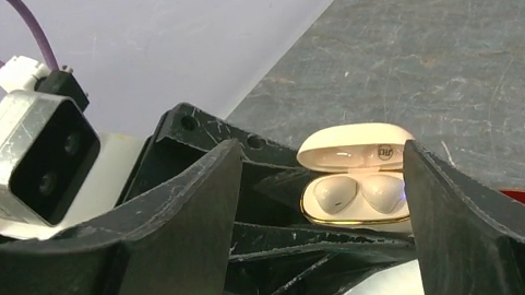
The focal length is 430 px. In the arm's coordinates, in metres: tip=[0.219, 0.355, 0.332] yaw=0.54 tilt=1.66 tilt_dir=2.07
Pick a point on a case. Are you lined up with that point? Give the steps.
Case: at (359, 193)
Going straight down, the gripper lands at: (357, 198)
Offset right in the image ≈ 0.001 m
Offset up in the image ≈ 0.003 m
Image right, in the arm's axes = (cos(yaw), sin(yaw)) = (cos(0.54), sin(0.54)) = (0.858, 0.514)
Image up, in the arm's axes = (-sin(yaw), cos(yaw)) = (-0.514, 0.858)
Move = offset right × image right + offset up × image up = 0.001 × (0.858, 0.514) + 0.003 × (-0.514, 0.858) = (-0.001, 0.003) m
Goal = tip + move = (0.219, 0.355) + (-0.001, 0.003) = (0.218, 0.358) m
Length of the move = √((-0.001)² + 0.003²) = 0.003 m
Lined up (within 0.02 m)? 0.003 < 0.02, so yes
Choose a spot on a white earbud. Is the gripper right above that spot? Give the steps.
White earbud: at (335, 191)
Going straight down, the gripper lands at: (357, 198)
Offset right in the image ≈ -0.008 m
Offset up in the image ≈ 0.004 m
Image right, in the arm's axes = (cos(yaw), sin(yaw)) = (cos(0.54), sin(0.54)) = (0.858, 0.514)
Image up, in the arm's axes = (-sin(yaw), cos(yaw)) = (-0.514, 0.858)
Move = offset right × image right + offset up × image up = -0.008 × (0.858, 0.514) + 0.004 × (-0.514, 0.858) = (-0.009, -0.001) m
Goal = tip + move = (0.219, 0.355) + (-0.009, -0.001) = (0.210, 0.354) m
Length of the move = √((-0.009)² + (-0.001)²) = 0.009 m
Lined up (within 0.02 m)? 0.009 < 0.02, so yes
